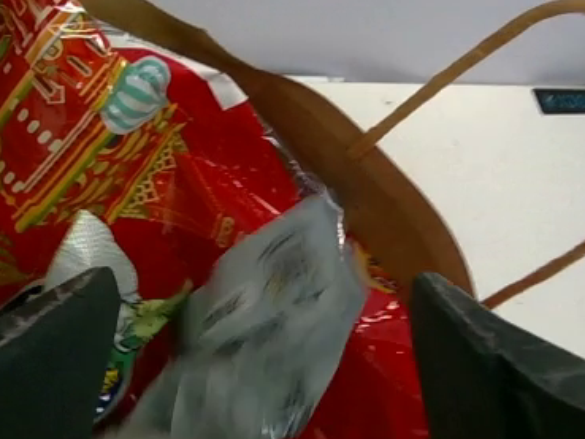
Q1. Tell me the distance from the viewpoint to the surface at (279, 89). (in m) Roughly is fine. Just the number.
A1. 0.21

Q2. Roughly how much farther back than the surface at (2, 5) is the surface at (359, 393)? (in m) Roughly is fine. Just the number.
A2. 0.03

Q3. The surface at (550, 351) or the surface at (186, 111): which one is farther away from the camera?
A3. surface at (186, 111)

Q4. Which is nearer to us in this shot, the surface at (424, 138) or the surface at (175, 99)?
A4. surface at (175, 99)

